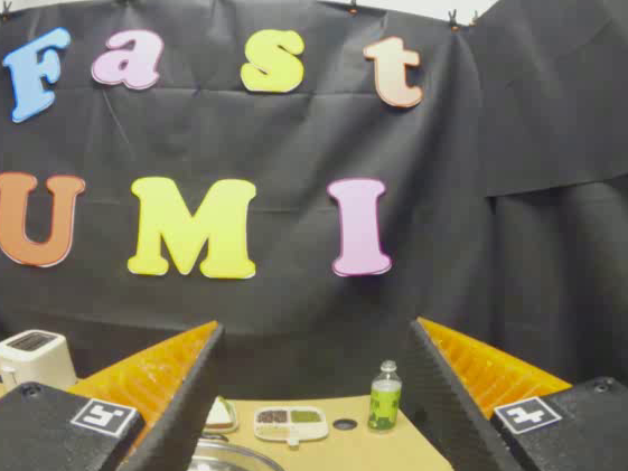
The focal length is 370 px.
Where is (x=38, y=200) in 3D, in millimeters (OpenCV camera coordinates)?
(-806, -81, 821)

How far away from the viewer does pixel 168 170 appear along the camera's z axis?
937 mm

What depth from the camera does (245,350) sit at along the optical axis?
95.3 cm

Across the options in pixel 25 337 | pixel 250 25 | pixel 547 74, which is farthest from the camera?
pixel 250 25

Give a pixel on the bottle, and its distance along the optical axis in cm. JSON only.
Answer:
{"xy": [384, 395], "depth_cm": 64.3}

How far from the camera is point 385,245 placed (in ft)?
3.333

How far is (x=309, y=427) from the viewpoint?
68.4 cm

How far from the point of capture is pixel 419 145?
1009mm

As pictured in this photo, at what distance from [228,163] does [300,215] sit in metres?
0.260

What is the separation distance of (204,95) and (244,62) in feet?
0.578

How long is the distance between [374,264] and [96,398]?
957mm

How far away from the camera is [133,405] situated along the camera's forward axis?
82mm

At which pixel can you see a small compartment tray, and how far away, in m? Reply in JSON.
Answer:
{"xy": [291, 422], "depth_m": 0.706}

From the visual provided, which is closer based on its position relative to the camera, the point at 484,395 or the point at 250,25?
the point at 484,395

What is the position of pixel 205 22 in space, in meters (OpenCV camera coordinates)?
(-0.358, -0.767, 0.929)

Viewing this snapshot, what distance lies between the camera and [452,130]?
1.041 metres

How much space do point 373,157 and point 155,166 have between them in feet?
2.086

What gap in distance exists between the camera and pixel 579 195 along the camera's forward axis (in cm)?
67.3

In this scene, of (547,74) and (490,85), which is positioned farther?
(490,85)
